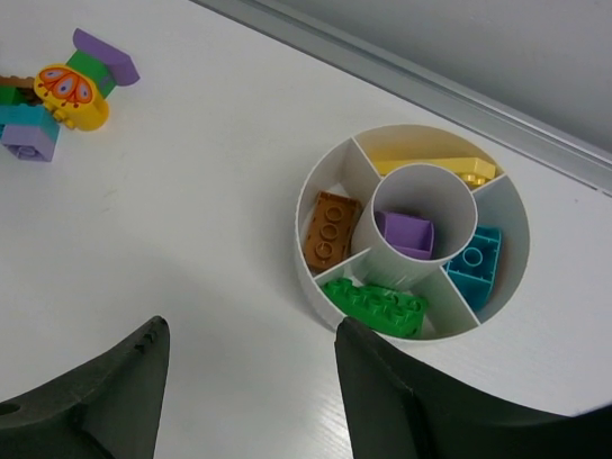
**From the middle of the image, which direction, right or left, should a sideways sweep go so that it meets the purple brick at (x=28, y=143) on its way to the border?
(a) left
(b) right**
(a) left

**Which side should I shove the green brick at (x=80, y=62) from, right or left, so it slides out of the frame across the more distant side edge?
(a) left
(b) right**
(a) left

